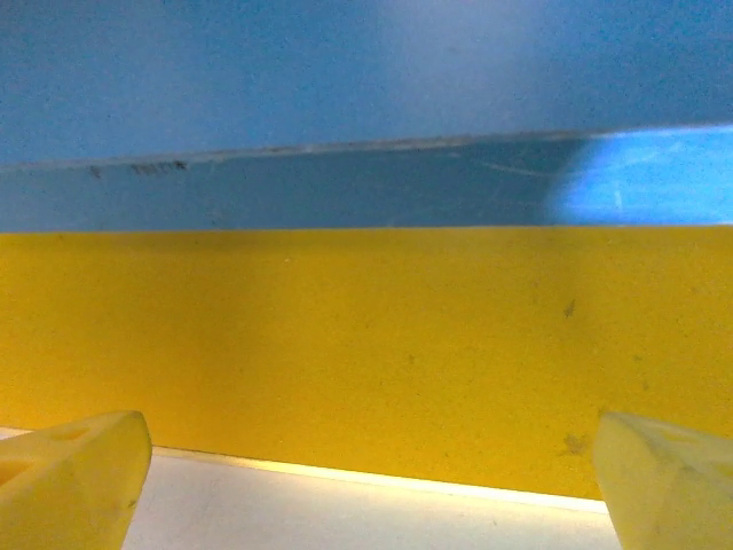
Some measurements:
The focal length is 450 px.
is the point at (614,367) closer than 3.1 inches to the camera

No

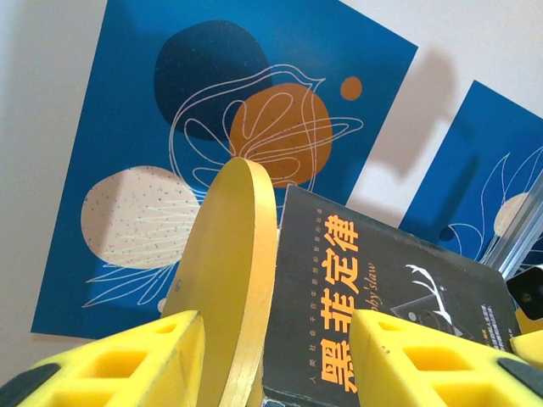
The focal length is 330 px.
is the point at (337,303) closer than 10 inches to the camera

Yes

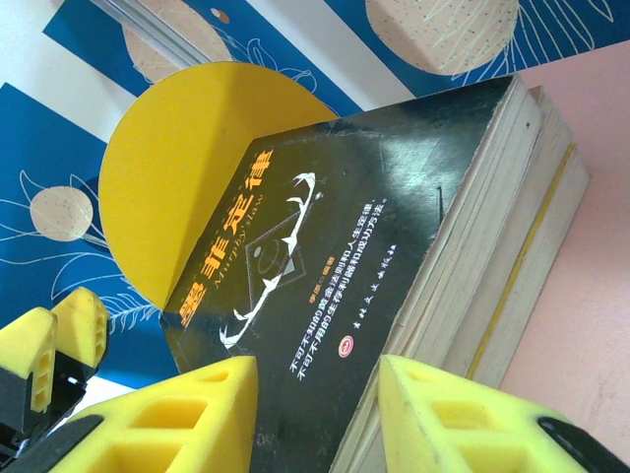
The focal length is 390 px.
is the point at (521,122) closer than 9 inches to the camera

Yes

